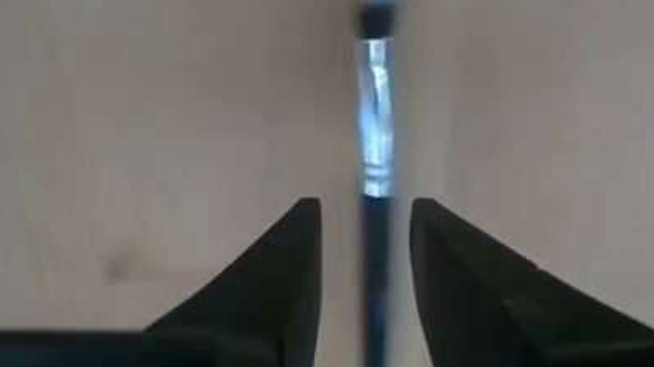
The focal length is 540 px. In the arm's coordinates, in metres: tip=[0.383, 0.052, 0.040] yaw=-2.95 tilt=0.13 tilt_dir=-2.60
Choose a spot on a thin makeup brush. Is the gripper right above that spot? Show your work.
Thin makeup brush: pixel (373, 164)
Going straight down, the gripper lands at: (336, 177)
Offset right in the image ≈ 0.010 m
Offset up in the image ≈ 0.003 m
Image right, in the arm's axes = (cos(yaw), sin(yaw)) = (cos(-2.95), sin(-2.95)) = (-0.982, -0.190)
Image up, in the arm's axes = (-sin(yaw), cos(yaw)) = (0.190, -0.982)
Move = offset right × image right + offset up × image up = 0.010 × (-0.982, -0.190) + 0.003 × (0.190, -0.982) = (-0.009, -0.005) m
Target = tip + move = (0.383, 0.052) + (-0.009, -0.005) = (0.374, 0.047) m
Distance to move = √((-0.009)² + (-0.005)²) = 0.010 m
Lined up (within 0.02 m)? 0.010 < 0.02, so yes
